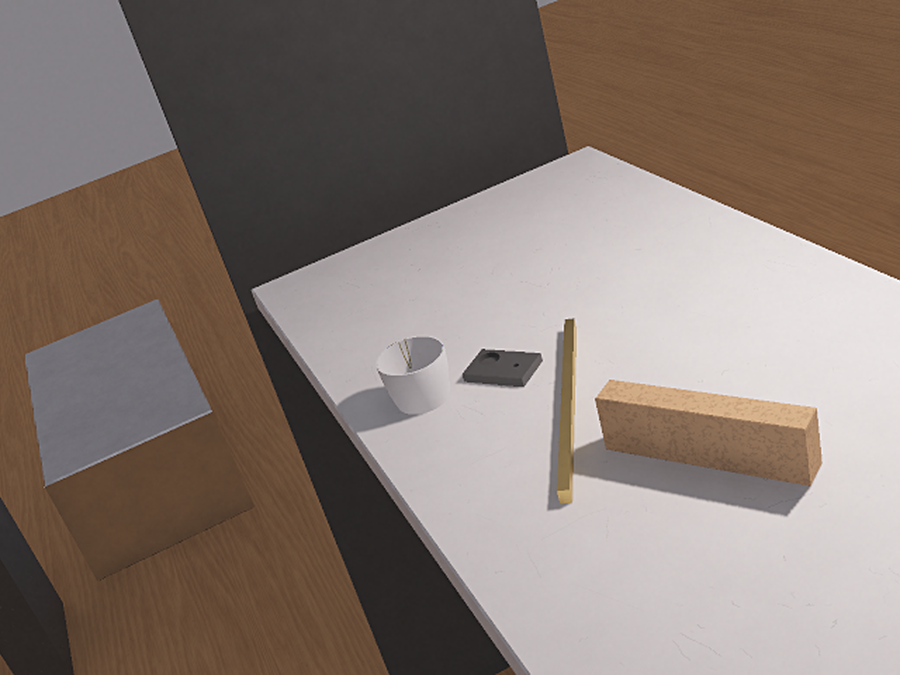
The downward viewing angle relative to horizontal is 29°.
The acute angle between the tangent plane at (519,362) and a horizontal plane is 1°.
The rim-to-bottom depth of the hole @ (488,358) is 0.2 in.
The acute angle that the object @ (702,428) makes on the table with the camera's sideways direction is 33°.
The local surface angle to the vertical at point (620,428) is 0°.
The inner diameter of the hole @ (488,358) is 0.9 in.
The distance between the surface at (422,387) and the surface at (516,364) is 3.9 in.
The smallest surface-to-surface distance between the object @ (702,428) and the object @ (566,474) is 1.1 in.
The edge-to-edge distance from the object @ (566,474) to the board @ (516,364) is 0.9 in.
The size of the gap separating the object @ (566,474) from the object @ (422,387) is 4.2 in.
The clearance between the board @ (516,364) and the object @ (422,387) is 0.6 in.
